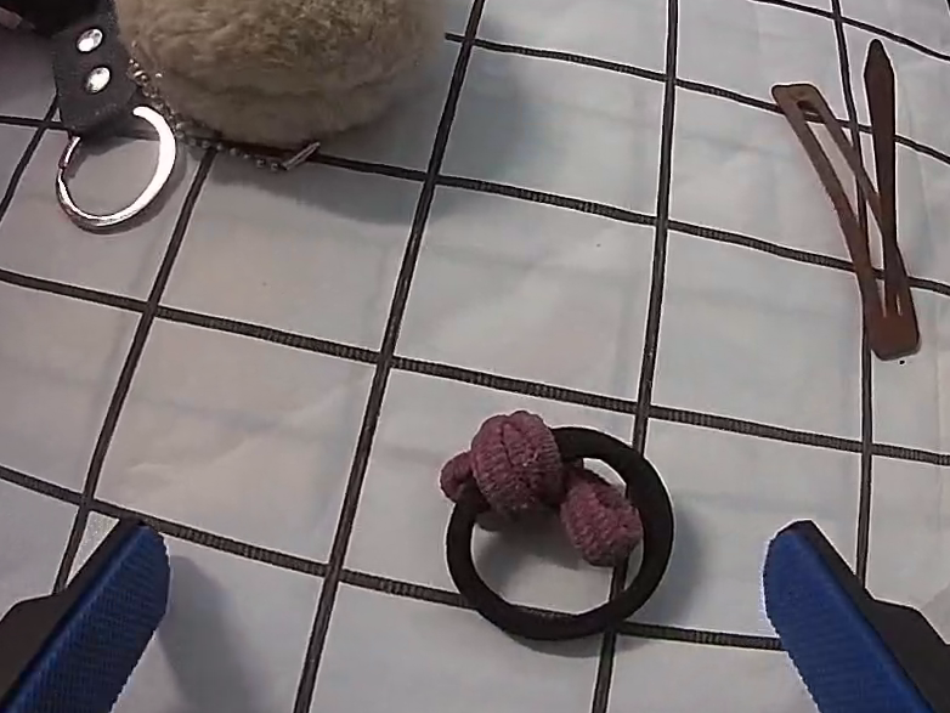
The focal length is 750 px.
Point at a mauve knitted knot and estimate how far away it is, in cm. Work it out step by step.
Position in the image: (516, 470)
Edge pixels: (470, 447), (642, 524)
Apparent size = √((642 - 470)² + (524 - 447)²) = 188 px
Physical size ≈ 3.1 cm
Distance from the camera = focal length · physical size / apparent size = 750 · 3.1 / 188 = 12.4 cm
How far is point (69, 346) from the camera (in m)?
0.132
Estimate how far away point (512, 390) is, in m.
0.133
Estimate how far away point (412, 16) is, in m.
0.131
